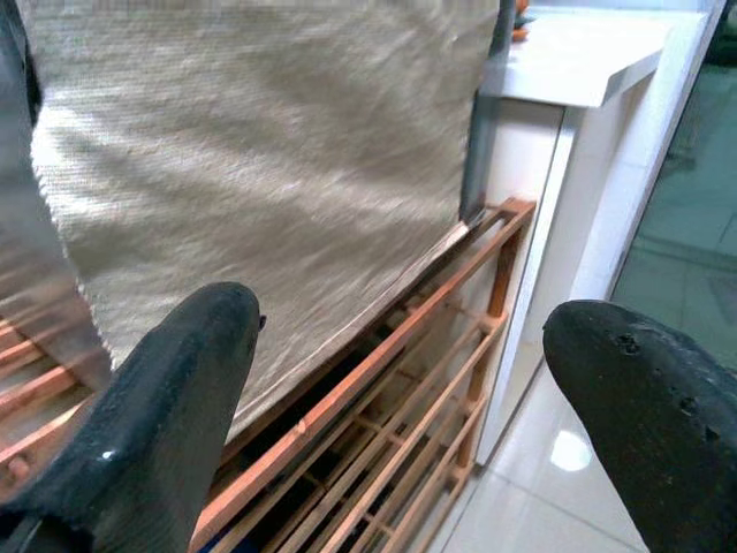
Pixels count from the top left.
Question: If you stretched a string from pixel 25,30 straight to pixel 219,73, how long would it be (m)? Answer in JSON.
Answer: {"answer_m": 0.066}

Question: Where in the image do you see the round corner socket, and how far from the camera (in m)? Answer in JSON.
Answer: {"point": null, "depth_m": null}

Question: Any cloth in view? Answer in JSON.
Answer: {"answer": true}

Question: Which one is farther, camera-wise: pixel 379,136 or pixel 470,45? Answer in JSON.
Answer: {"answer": "pixel 470,45"}

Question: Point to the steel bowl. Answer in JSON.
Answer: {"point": null}

